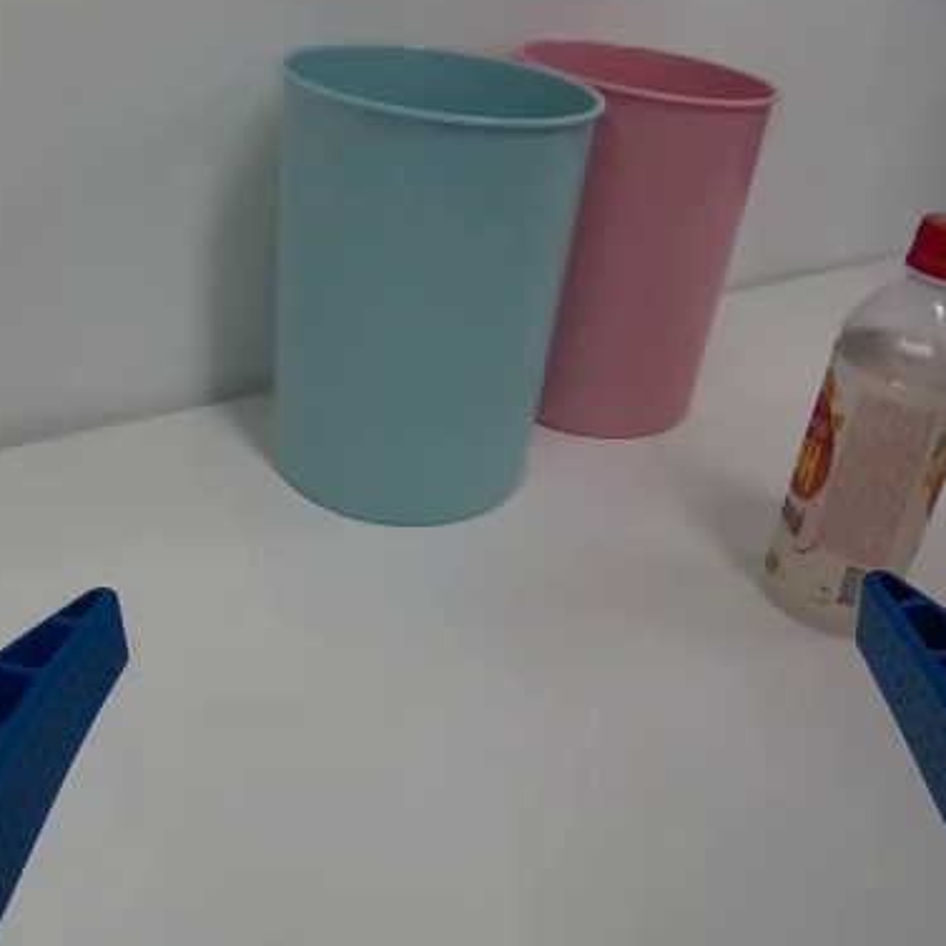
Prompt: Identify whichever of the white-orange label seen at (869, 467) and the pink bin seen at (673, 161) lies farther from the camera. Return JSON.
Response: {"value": "pink bin"}

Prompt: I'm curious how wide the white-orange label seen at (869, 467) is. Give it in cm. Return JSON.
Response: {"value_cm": 5.8}

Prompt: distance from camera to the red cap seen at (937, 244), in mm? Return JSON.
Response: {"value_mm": 396}

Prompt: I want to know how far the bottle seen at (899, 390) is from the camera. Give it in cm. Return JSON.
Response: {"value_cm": 40.2}

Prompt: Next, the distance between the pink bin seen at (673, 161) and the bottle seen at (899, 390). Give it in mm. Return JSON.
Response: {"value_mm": 182}

